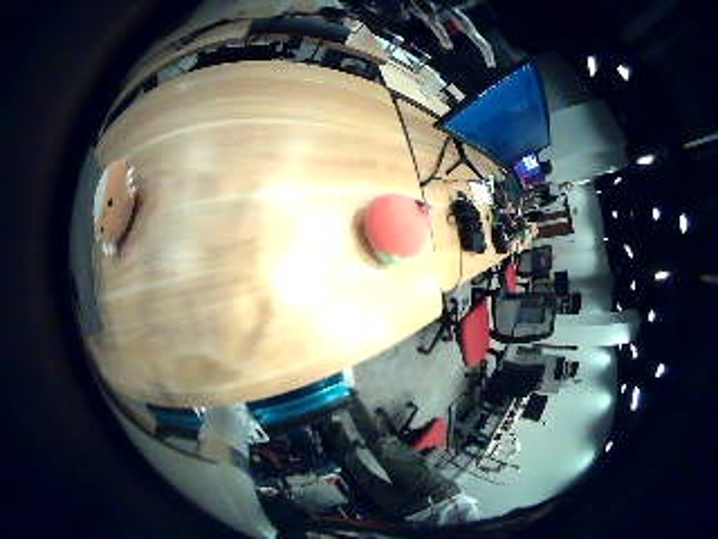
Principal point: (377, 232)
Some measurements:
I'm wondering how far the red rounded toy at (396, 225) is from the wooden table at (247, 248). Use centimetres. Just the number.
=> 22.9
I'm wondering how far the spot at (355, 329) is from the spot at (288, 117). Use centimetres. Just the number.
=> 43.2
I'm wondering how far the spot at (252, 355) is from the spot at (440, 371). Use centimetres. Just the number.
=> 189.7
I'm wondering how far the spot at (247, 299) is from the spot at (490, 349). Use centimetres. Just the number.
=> 163.2
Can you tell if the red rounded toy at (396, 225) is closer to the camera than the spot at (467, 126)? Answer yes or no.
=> yes
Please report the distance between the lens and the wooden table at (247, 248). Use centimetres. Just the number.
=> 21.1
